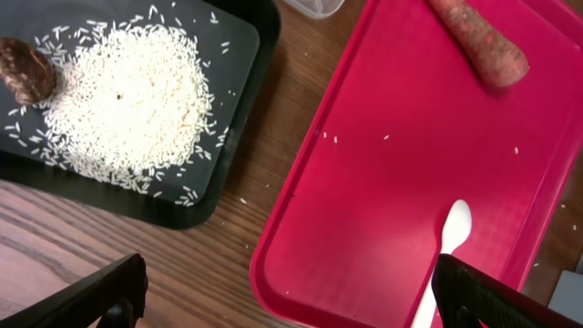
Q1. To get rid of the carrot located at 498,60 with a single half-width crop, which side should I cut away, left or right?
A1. right

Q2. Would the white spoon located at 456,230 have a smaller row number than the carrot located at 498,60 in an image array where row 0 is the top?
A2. no

